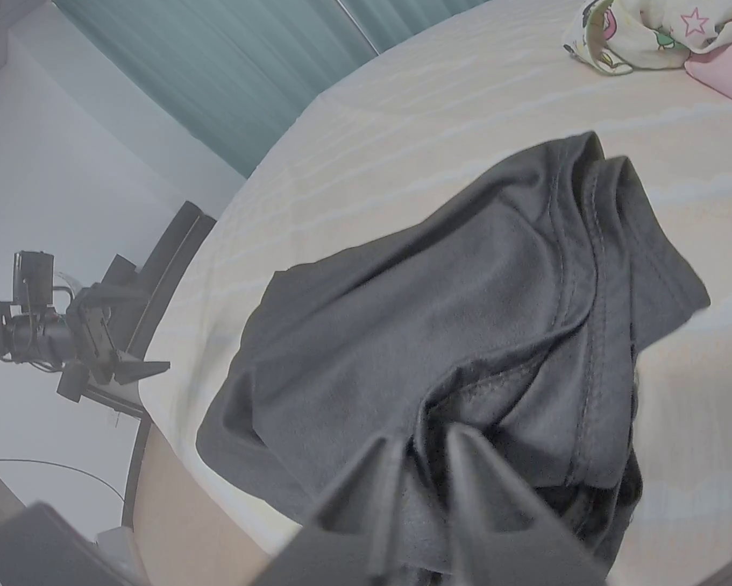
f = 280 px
does the spot at pixel column 286, row 43 sit closer to the lens than the spot at pixel column 641, row 111 does
True or false?
False.
whats closer to the camera the spot at pixel column 289, row 286 or the spot at pixel column 191, row 218
spot at pixel column 289, row 286
Find the depth of the spot at pixel column 203, row 191. I need it in m. No need to be exact.
2.1
the spot at pixel column 172, row 229 vs the spot at pixel column 354, row 254, which is further away
spot at pixel column 172, row 229
What's the distance between the spot at pixel column 641, row 111 and the spot at pixel column 172, row 229? I need it in m. No need to be exact.
2.5
